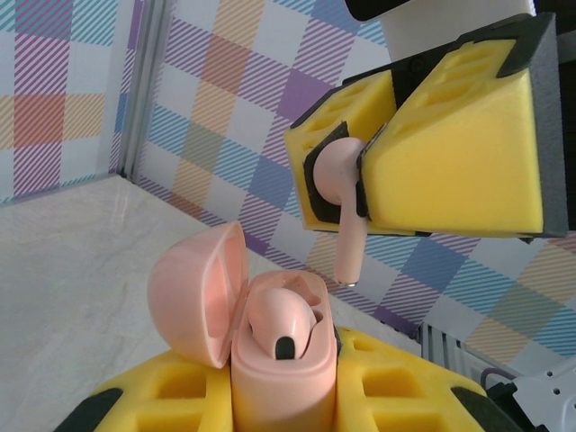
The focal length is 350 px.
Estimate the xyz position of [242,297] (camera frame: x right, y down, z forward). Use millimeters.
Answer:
(-10, 19, 83)

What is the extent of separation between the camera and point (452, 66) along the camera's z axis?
0.092 m

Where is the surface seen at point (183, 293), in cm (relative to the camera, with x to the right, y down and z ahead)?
(-1.7, 1.3, 6.0)

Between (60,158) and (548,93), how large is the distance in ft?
2.484

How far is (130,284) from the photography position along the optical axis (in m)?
0.514

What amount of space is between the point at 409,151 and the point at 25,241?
1.967ft

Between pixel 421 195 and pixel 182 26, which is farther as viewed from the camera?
pixel 182 26

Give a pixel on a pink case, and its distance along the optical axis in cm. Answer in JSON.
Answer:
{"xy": [280, 382], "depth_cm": 5.7}

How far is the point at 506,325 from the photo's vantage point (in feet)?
2.154

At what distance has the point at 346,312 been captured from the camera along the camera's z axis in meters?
0.645

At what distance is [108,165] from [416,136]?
2.760 ft

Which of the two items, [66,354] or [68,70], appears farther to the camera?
[68,70]

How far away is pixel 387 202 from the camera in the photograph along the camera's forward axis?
0.071m

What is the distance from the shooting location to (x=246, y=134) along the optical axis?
0.720 m

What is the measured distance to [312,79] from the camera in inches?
25.27

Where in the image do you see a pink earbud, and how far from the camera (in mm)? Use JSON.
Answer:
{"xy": [348, 229], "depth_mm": 77}

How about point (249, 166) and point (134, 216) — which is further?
point (249, 166)

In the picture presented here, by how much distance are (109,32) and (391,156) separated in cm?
72.9

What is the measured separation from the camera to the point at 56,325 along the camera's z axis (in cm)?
41.7
